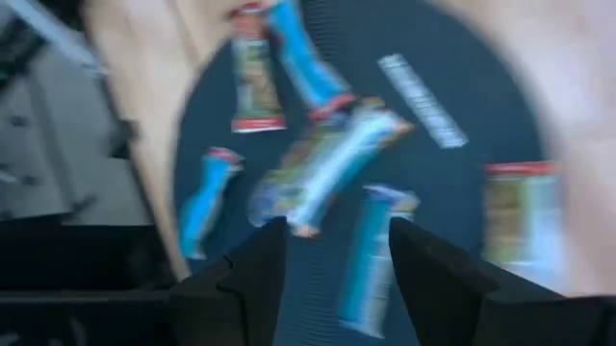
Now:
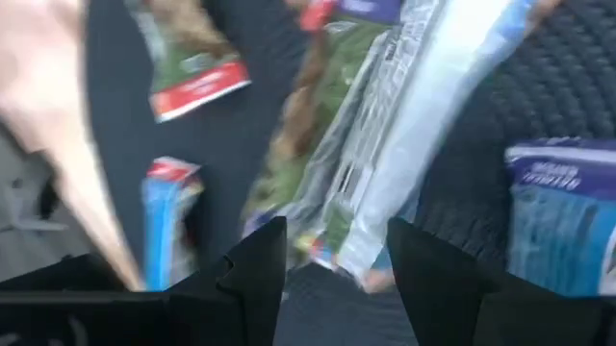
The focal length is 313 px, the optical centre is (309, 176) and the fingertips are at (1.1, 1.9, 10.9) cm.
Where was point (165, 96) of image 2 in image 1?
[240, 122]
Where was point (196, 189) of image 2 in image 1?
[239, 168]
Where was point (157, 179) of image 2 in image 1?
[219, 157]
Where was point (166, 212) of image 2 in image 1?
[222, 174]
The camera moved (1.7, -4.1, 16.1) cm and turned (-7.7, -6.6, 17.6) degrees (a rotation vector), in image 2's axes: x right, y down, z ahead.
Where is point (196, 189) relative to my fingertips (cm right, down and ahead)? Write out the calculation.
Match in image 1: (239, 168)
Lens distortion: small
Without the rotation = (239, 168) rotated by (7.7, 6.6, -17.6) degrees = (270, 143)
Parallax in x = 270 − 196 = 74 px
Pixels from centre = 270 − 309 = -39 px
Depth = (focal length × move right − pixels from centre × move ahead) / parallax = (313 × 1.7 − (-39) × 16.1) / 74 = (532.1 − (-627.9)) / 74 = 1160 / 74 = 15.7 cm
Right of the camera = (x − centre x) × depth / focal length = (196 − 309) × 15.7 / 313 = -5.7 cm
Down from the camera = (y − centre y) × depth / focal length = (189 − 176) × 15.7 / 313 = 0.7 cm
From the fingertips = (right, down, depth) − fingertips = (-5.7, 0.7, 15.7) − (1.1, 1.9, 10.9) = (-6.8, -1.2, 4.8) cm
Between the fingers? no
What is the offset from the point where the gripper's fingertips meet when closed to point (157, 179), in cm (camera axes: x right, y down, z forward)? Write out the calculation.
Match in image 1: (219, 157)
Lens distortion: small
Without the rotation = (219, 157) rotated by (7.7, 6.6, -17.6) degrees = (248, 138)
Parallax in x = 248 − 157 = 91 px
Pixels from centre = 248 − 309 = -61 px
Depth = (focal length × move right − pixels from centre × move ahead) / parallax = (313 × 1.7 − (-61) × 16.1) / 91 = (532.1 − (-982.1)) / 91 = 1514.2 / 91 = 16.6 cm
Right of the camera = (x − centre x) × depth / focal length = (157 − 309) × 16.6 / 313 = -8.1 cm
Down from the camera = (y − centre y) × depth / focal length = (179 − 176) × 16.6 / 313 = 0.2 cm
From the fingertips = (right, down, depth) − fingertips = (-8.1, 0.2, 16.6) − (1.1, 1.9, 10.9) = (-9.2, -1.7, 5.7) cm
Between the fingers? no
